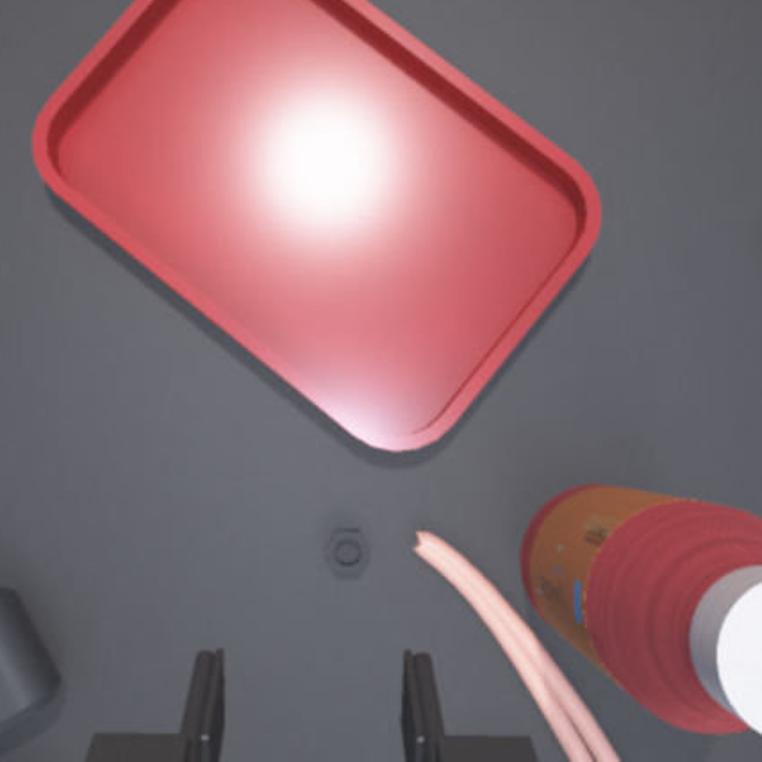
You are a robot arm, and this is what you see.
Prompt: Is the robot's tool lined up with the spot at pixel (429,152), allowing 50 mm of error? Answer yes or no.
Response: No.

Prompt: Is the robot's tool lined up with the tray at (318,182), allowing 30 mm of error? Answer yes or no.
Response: No.

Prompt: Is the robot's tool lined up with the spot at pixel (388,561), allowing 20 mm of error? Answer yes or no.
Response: No.

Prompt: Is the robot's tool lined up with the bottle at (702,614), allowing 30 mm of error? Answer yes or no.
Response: No.

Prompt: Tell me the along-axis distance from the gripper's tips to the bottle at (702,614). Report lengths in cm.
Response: 2 cm.

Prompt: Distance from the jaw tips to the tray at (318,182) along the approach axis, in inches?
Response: 7 in.

